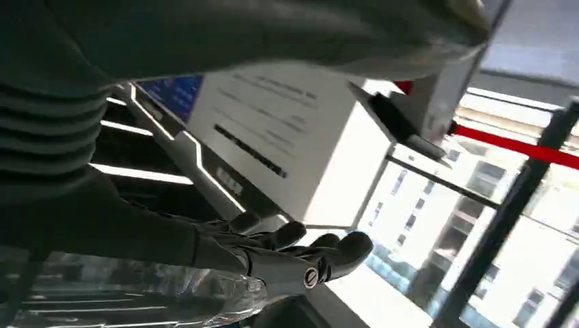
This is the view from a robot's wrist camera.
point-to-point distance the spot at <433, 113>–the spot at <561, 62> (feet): 5.9
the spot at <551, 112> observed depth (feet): 8.2
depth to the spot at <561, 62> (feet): 6.6
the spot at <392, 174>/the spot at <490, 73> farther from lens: spot at <392, 174>
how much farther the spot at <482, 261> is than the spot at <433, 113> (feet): 5.4
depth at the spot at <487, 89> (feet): 8.9
